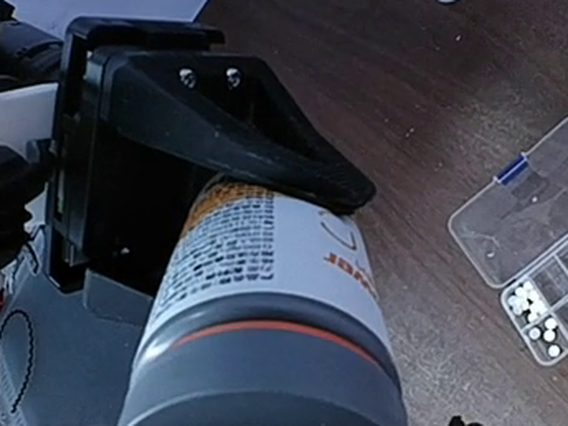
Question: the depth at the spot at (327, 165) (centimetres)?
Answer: 15 centimetres

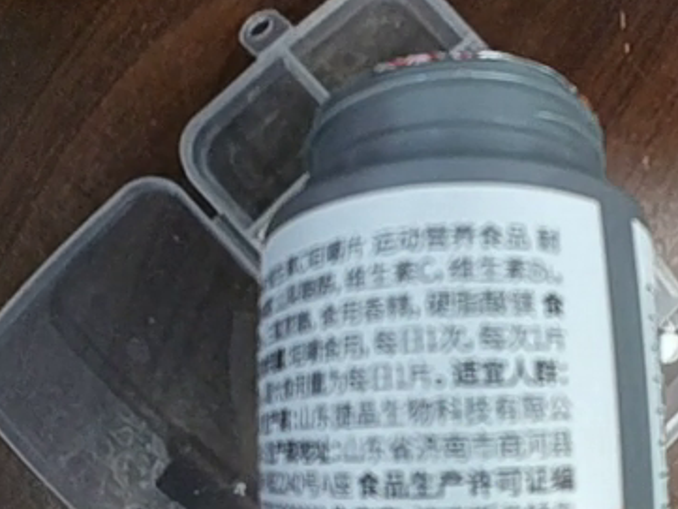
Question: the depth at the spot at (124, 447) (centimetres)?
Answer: 15 centimetres

